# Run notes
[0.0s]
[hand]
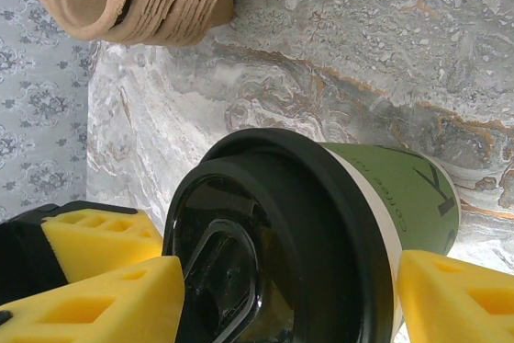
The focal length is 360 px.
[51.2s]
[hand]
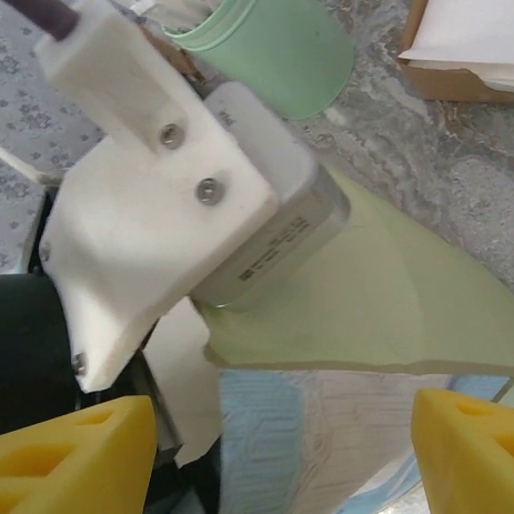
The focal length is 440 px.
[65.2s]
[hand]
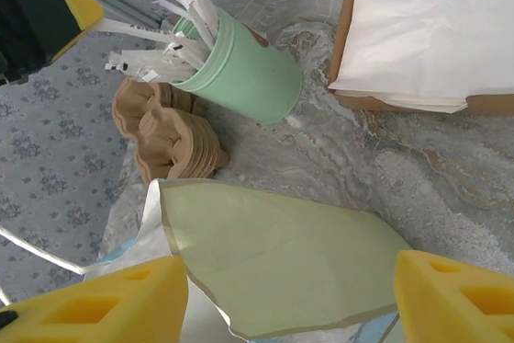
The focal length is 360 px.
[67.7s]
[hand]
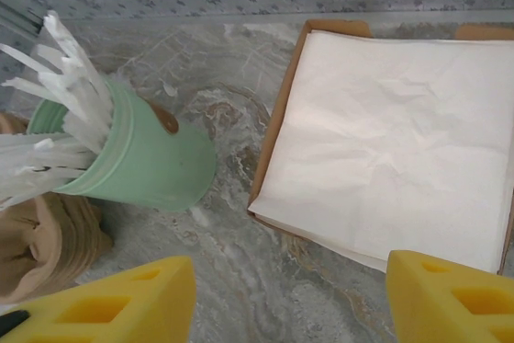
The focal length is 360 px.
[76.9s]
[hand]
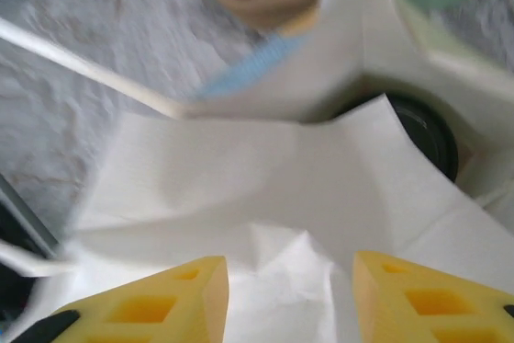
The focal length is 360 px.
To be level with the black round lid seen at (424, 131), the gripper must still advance 13.2cm.
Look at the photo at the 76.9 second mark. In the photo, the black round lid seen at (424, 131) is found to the right of the gripper.
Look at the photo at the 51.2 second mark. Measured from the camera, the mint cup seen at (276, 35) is 35.6cm away.
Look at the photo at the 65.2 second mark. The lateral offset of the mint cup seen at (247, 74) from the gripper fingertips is 4.5cm to the left.
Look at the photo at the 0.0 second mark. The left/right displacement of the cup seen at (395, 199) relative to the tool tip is 3.6cm to the right.
